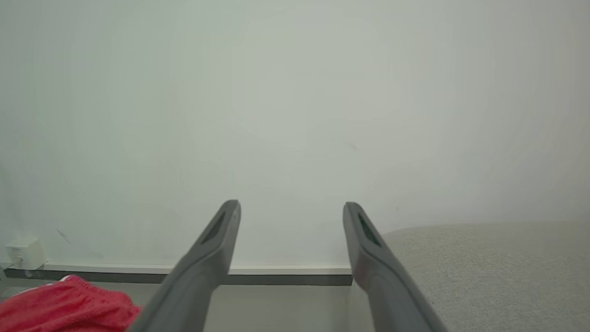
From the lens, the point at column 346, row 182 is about 68.5 cm away.
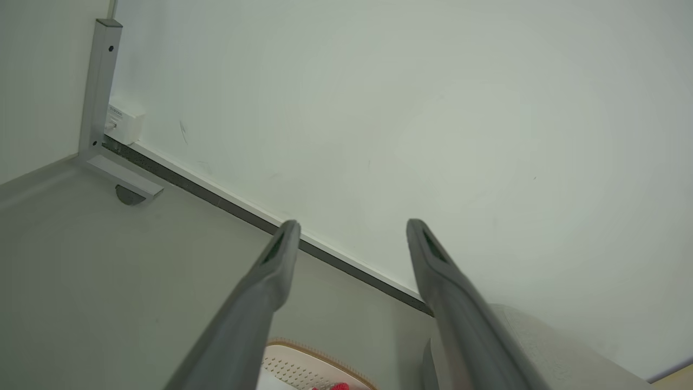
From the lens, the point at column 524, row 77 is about 59.6 cm away.
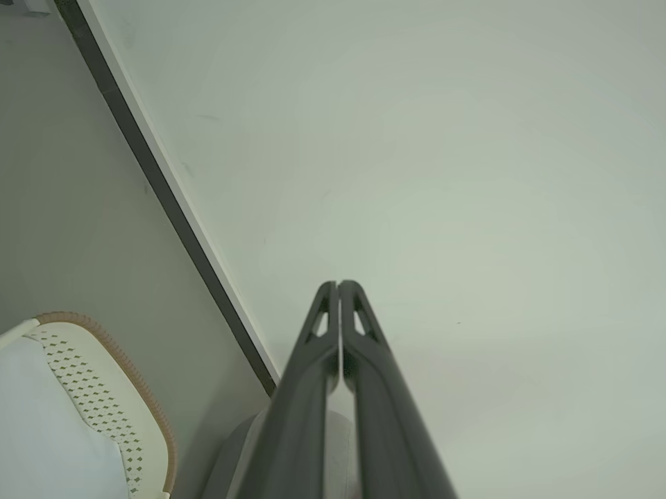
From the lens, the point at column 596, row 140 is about 61.0 cm away.
